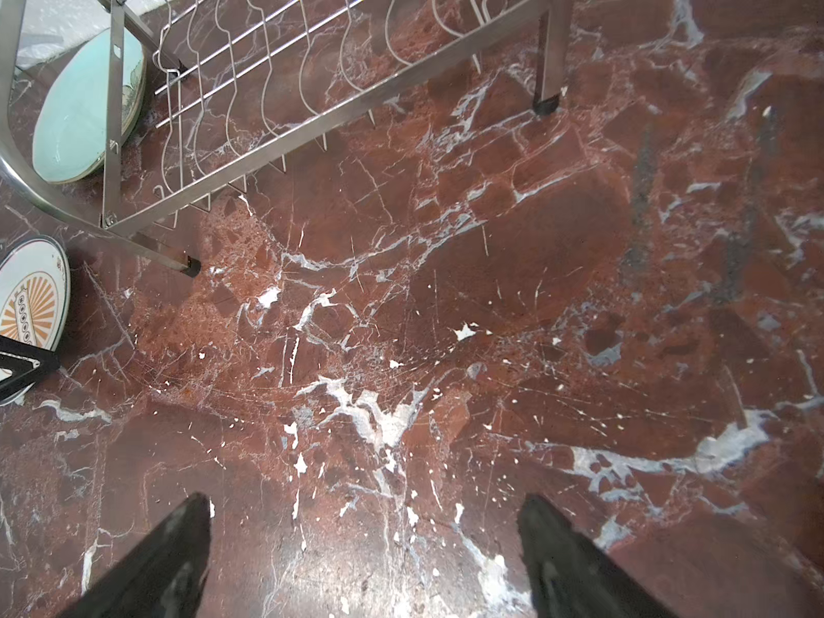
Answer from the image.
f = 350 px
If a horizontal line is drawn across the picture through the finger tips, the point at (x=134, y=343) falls above it.
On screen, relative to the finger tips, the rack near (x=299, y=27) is higher.
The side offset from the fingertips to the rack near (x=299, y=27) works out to 2.2 inches to the left.
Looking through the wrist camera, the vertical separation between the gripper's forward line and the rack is 6.6 inches up.
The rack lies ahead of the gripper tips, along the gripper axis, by 14.3 inches.
